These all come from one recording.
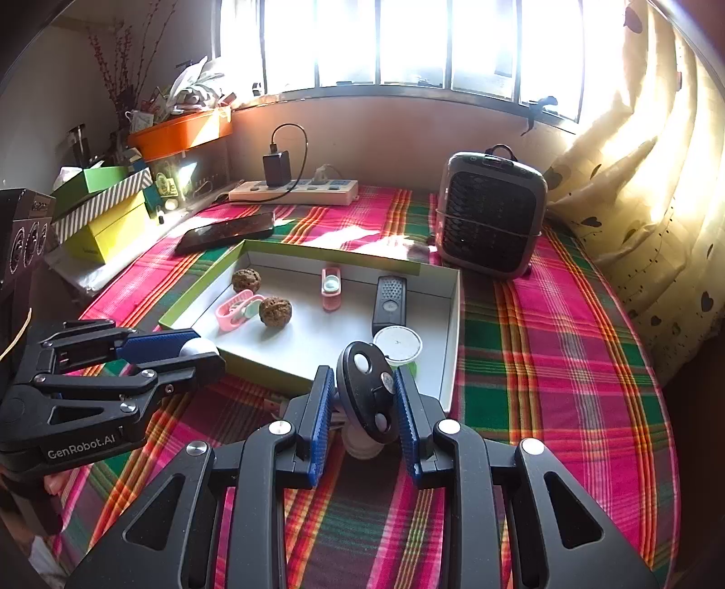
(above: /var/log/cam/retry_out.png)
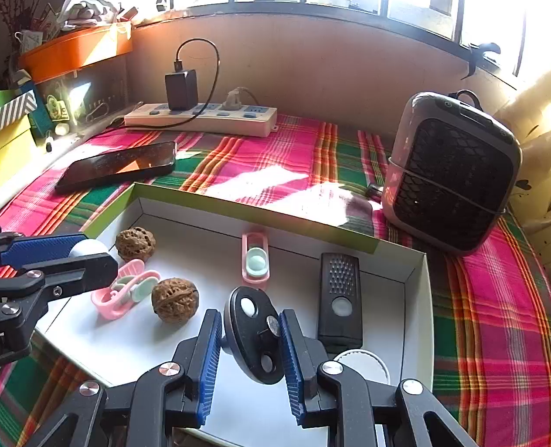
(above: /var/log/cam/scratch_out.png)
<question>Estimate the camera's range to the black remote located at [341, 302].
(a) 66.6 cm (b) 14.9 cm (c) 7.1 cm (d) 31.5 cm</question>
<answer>(b) 14.9 cm</answer>
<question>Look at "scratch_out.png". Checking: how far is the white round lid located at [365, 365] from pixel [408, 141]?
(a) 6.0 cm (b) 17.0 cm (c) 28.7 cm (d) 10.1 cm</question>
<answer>(b) 17.0 cm</answer>
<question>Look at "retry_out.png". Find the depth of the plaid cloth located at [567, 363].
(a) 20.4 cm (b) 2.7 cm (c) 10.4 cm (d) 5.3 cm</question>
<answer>(a) 20.4 cm</answer>
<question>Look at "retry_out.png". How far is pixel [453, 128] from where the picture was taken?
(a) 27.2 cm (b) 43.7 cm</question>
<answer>(b) 43.7 cm</answer>
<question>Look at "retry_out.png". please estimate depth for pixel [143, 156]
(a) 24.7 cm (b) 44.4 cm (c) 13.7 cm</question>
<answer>(b) 44.4 cm</answer>
